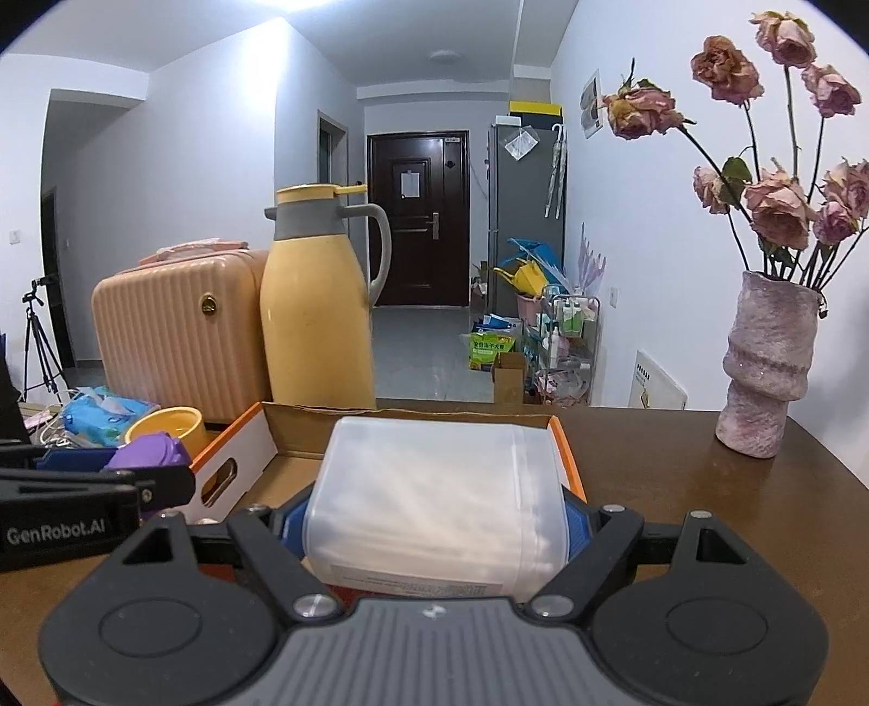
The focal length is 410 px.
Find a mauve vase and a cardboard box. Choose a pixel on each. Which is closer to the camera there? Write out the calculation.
Mauve vase: at (767, 361), depth: about 37.3 cm
Cardboard box: at (511, 366), depth: about 221.9 cm
Depths: 37.3 < 221.9
Closer to the camera: mauve vase
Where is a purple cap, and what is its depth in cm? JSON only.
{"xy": [152, 449], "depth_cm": 15.9}
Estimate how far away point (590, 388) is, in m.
2.058
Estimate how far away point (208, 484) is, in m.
0.341
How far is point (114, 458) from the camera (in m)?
0.147
